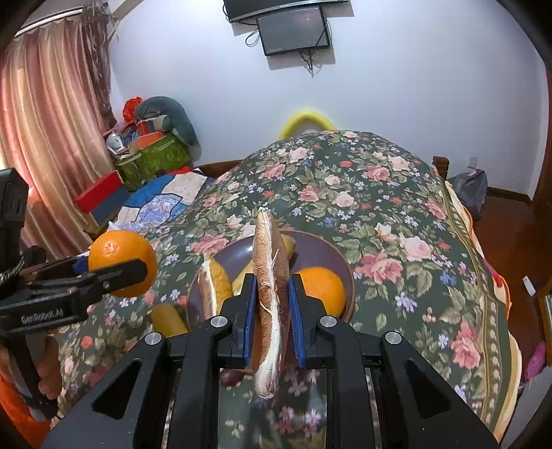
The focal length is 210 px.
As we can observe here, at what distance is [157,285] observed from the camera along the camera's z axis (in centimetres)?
26.9

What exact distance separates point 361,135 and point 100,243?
0.626m

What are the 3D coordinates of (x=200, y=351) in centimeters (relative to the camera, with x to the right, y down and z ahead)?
(-2.5, 4.2, 5.9)

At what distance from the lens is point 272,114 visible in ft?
4.296

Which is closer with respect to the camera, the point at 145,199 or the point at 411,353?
the point at 411,353

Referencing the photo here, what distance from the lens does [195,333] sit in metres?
0.067

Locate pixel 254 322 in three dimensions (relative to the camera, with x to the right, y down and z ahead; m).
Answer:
(-0.009, 0.042, 0.086)

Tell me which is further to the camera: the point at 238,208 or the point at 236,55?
the point at 236,55

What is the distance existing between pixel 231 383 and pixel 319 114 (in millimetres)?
1403

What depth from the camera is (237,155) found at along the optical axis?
1579mm

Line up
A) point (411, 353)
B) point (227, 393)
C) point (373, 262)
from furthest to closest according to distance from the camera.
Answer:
point (373, 262)
point (227, 393)
point (411, 353)

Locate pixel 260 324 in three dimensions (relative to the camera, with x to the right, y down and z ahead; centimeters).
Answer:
(-0.7, 4.7, 9.2)

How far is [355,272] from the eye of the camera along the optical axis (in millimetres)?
243

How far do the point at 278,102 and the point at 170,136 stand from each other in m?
0.860

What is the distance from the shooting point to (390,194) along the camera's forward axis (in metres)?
0.364

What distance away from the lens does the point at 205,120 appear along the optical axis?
56.67 inches

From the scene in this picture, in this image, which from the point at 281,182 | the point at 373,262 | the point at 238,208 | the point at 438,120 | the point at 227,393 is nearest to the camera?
the point at 227,393

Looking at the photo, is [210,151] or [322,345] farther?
[210,151]

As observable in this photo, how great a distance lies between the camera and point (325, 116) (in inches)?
48.12

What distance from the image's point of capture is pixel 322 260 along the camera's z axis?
25.3cm

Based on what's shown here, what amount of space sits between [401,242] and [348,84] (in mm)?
1191

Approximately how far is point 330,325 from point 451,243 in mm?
315

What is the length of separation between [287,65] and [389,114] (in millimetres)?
701
